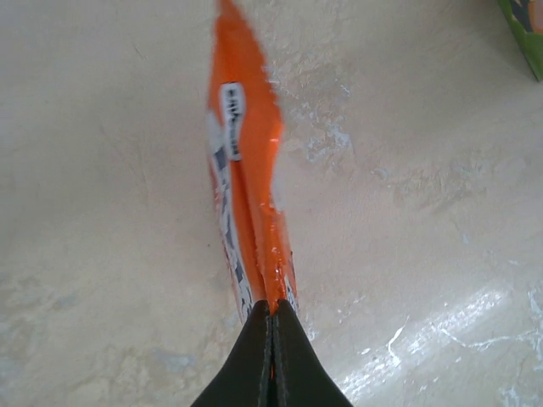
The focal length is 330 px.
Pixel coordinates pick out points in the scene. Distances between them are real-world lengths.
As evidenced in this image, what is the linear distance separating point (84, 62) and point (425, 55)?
0.979 ft

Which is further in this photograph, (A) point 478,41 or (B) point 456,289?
(A) point 478,41

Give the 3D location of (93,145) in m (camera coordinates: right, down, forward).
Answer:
(-0.146, -0.047, 0.275)

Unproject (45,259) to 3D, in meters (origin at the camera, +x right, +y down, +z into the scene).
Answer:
(-0.180, 0.047, 0.264)

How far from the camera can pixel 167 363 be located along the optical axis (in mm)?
258

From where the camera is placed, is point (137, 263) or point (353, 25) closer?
point (137, 263)

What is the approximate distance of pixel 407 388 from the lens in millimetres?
259

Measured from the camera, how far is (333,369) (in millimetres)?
259

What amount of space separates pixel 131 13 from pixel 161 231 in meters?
0.19

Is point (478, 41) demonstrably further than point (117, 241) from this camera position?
Yes

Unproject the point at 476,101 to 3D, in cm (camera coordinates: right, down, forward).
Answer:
(18.2, -8.8, 28.6)

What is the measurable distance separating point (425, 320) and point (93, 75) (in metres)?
0.34

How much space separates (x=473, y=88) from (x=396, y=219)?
0.14 meters

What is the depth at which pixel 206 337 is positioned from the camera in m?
0.26

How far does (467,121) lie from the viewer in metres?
0.28

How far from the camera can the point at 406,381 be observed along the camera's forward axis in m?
0.26

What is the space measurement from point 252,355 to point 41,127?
0.976 feet

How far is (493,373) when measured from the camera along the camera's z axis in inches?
10.32

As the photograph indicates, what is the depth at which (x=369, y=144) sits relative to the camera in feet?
0.92

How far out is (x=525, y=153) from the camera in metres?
0.28

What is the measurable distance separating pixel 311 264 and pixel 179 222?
0.11m
